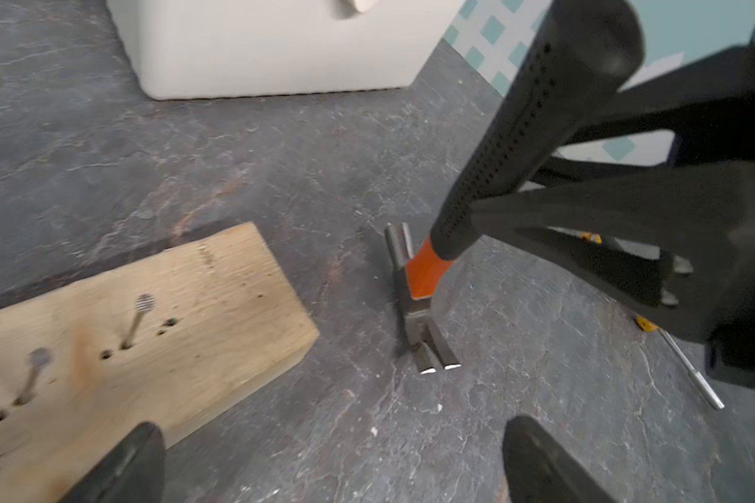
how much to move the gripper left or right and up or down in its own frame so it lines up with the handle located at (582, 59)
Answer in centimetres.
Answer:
right by 6.2 centimetres and up by 7.4 centimetres
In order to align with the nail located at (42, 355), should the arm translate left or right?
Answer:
left
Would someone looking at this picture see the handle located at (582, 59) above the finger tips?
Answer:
yes
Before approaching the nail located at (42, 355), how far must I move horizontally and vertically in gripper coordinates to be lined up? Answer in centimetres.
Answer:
left by 12.4 centimetres and down by 4.2 centimetres
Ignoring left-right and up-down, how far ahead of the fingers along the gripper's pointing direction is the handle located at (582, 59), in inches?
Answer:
1.8 inches
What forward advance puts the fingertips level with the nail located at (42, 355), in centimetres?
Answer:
6.9 centimetres
